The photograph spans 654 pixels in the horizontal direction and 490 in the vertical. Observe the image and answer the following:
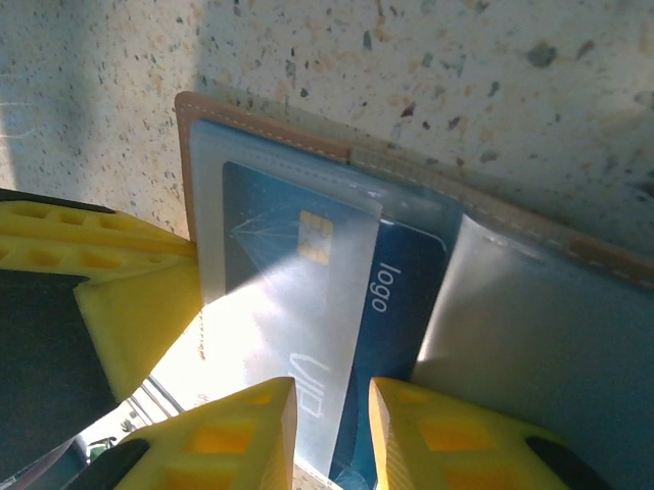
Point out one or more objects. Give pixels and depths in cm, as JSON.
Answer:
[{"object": "darker blue card", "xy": [403, 296], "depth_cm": 7.7}]

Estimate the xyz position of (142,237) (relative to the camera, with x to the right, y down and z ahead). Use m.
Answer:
(-0.057, -0.004, 0.123)

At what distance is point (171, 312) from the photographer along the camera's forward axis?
0.11m

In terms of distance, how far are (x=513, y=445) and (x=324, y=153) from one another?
6.2cm

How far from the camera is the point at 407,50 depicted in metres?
0.07

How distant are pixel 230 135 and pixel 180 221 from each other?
6.1 cm

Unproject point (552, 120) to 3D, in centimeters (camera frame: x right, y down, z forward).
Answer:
(3.4, -1.9, 5.9)

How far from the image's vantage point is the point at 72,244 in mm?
107

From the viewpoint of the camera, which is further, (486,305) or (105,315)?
(105,315)

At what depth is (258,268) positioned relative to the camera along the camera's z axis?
4.03 inches

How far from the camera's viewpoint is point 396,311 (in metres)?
0.08

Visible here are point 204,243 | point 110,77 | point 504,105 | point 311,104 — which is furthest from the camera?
point 110,77

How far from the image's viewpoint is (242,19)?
0.303 ft

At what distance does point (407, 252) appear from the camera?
73 mm

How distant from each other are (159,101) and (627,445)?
0.14m

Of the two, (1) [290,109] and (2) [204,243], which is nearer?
(1) [290,109]

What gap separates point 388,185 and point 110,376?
0.08 meters

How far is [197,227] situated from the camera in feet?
0.38
